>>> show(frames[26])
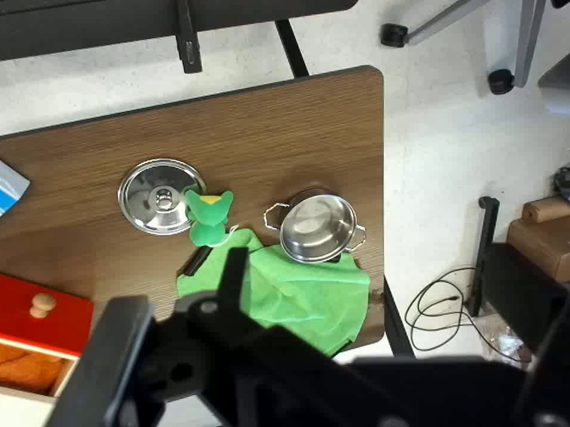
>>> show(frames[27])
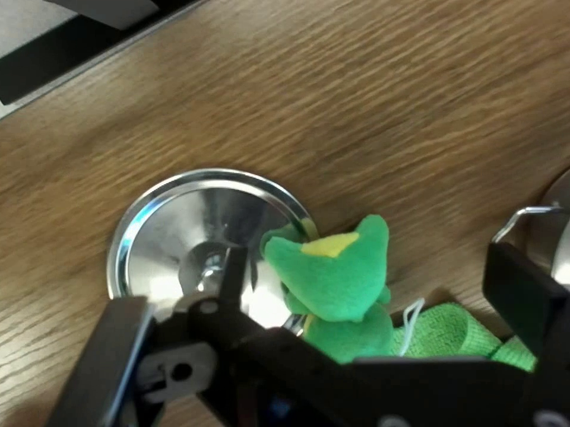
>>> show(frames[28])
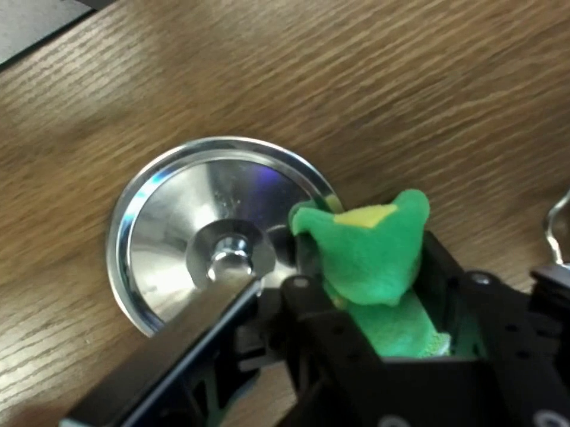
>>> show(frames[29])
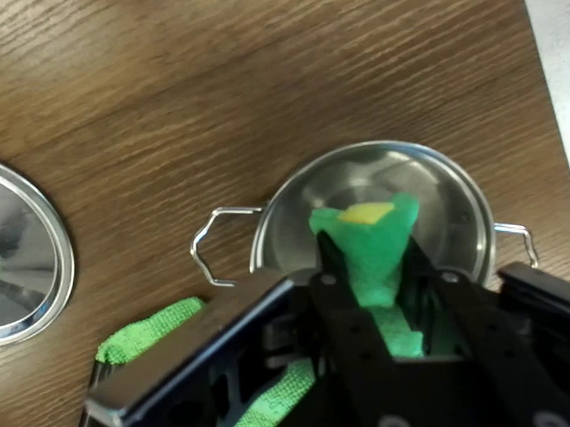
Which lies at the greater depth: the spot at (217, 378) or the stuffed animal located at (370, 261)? The stuffed animal located at (370, 261).
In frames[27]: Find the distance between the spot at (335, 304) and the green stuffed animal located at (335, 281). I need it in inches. Approx. 0.3 inches.
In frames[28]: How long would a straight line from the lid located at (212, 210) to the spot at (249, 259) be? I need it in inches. Approx. 1.0 inches.
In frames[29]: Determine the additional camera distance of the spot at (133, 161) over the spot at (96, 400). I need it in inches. Approx. 4.5 inches.
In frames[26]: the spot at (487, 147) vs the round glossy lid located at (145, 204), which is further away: The spot at (487, 147).
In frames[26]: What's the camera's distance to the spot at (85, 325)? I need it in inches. Approx. 20.7 inches.
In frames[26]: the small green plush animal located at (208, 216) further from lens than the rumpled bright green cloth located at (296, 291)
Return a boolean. False
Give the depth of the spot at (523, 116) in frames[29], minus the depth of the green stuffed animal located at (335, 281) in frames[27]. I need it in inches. 1.3 inches.
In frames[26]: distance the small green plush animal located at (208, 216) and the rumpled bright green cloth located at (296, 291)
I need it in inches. Approx. 6.7 inches.
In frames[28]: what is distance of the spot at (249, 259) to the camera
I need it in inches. Approx. 7.2 inches.
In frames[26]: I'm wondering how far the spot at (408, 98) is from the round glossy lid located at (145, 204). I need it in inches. Approx. 35.8 inches.
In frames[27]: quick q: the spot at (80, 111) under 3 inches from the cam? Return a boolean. False
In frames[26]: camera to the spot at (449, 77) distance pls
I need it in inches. Approx. 47.0 inches.
